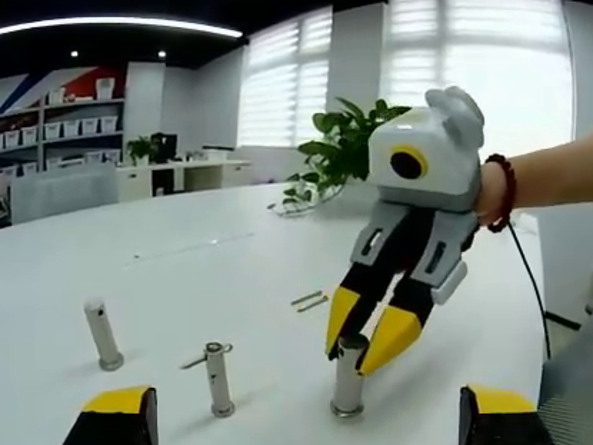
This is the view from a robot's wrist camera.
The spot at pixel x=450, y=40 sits 2011 mm from the camera.
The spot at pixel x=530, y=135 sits 1686 mm from the camera.
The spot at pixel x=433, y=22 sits 2079 mm from the camera.
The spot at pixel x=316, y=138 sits 3159 mm from the camera.
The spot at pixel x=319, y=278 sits 444 mm from the camera.
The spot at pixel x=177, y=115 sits 5001 mm from the camera.
